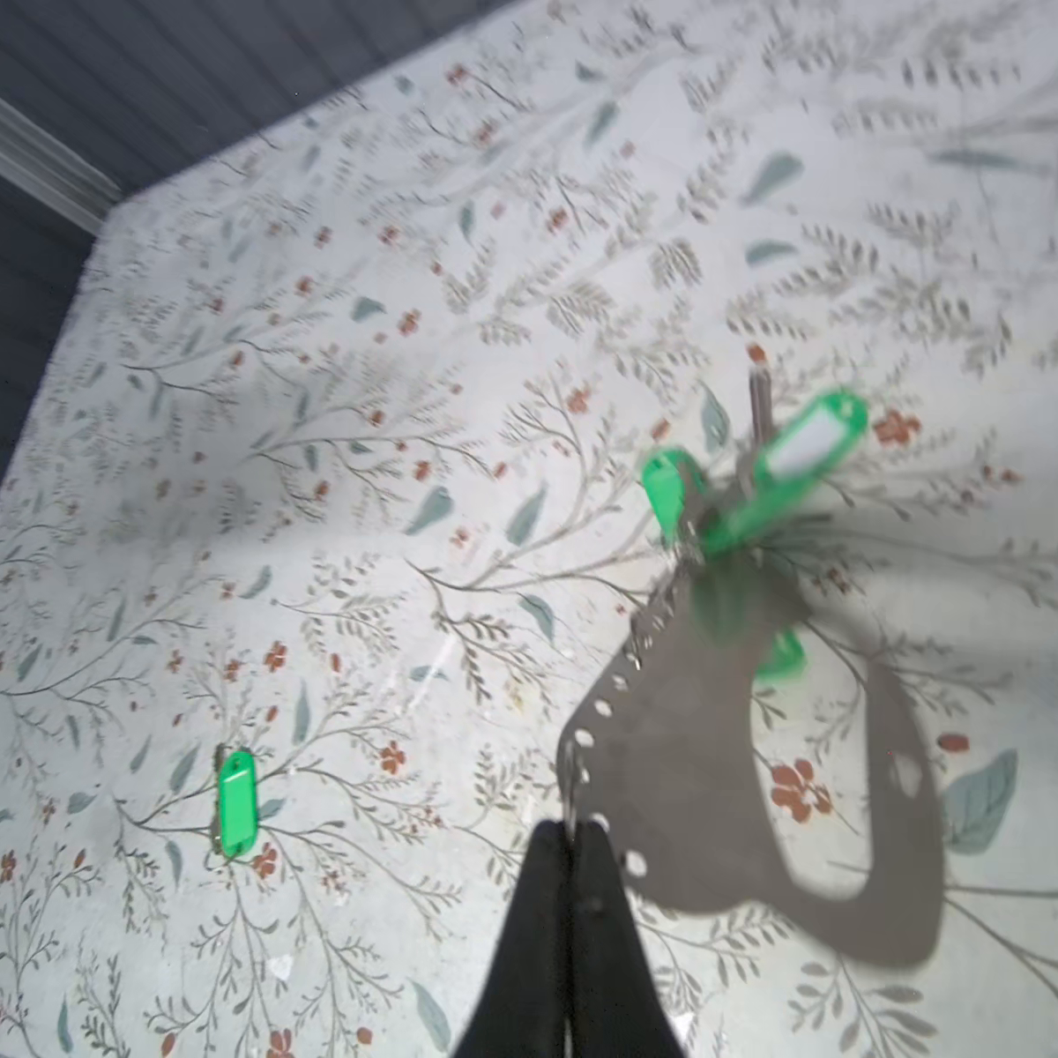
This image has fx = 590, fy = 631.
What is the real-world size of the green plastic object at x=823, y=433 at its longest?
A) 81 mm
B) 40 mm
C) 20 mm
A
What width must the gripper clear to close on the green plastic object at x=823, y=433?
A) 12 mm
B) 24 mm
B
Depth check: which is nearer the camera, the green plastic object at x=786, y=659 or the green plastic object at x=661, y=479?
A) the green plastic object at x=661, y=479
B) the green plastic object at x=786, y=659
B
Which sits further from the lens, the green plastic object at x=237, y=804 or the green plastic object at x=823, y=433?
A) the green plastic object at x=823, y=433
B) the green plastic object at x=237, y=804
B
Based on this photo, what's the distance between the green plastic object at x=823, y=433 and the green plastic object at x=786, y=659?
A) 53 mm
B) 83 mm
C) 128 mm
B
